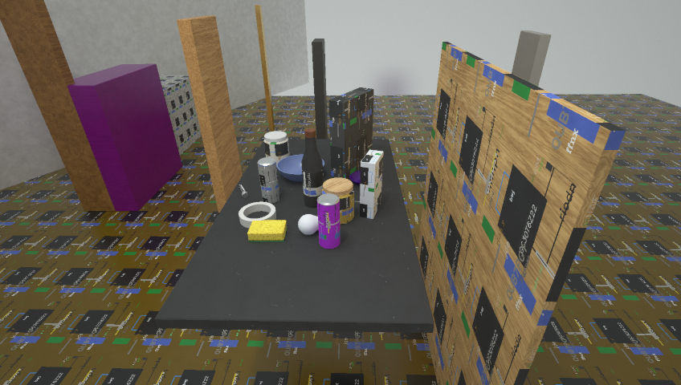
Please determine whether the spot at pixel (295, 142) is closer to the camera than the bottle at (311, 170).
No

Please determine whether the box at (371, 184) is closer to the camera than the spot at pixel (529, 92).
No

Tell me the distance between the camera and the bulb at (308, 224). No need to be exact.
~89 cm

How do the spot at pixel (277, 157) and the sponge at (267, 231) compare, which is closer to the camera?
The sponge at (267, 231)

Who's farther from the camera here, the spot at pixel (489, 113) or the spot at pixel (448, 329)?
The spot at pixel (448, 329)

Can you tell how far the spot at pixel (302, 143) is from the camera? No need to be exact.
~150 cm

How far apart, point to point, are the bulb at (308, 224) and the bottle at (311, 170)? No need to be exact.
~17 cm

